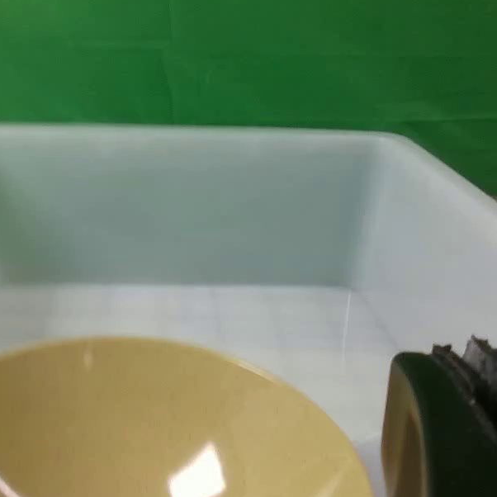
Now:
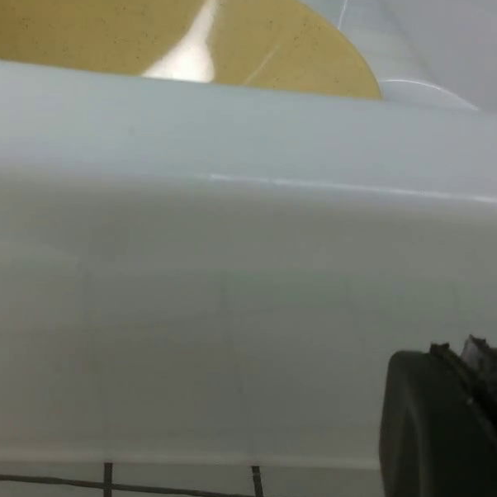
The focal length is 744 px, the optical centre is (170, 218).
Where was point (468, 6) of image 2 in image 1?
[449, 339]
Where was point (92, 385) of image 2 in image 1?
out of view
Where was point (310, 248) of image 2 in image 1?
out of view
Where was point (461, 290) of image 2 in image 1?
out of view
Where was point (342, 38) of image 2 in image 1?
[335, 431]
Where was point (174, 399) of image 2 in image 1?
out of view
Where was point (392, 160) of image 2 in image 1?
out of view
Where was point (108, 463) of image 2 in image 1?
out of view
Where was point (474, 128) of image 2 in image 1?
out of view
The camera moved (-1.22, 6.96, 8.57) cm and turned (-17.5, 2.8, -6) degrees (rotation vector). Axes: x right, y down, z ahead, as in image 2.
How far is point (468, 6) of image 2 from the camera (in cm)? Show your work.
Match in image 1: (449, 339)
Lens distortion: small
With the camera's turn undone = (449, 339) rotated by (17.5, -2.8, 6) degrees = (404, 136)
Parallax in y = 136 - 6 = 130 px
Pixels from centre = 136 - 218 = -82 px
Depth = (focal length · move down - pixels from centre · move ahead) / parallax = (744 · 6.96 - (-82) · 8.57) / 130 = (5178.24 - (-702.74)) / 130 = 5880.98 / 130 = 45.2 cm
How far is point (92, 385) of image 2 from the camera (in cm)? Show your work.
Match in image 1: out of view, so can't triangulate
Estimated depth ≈ 18.3 cm
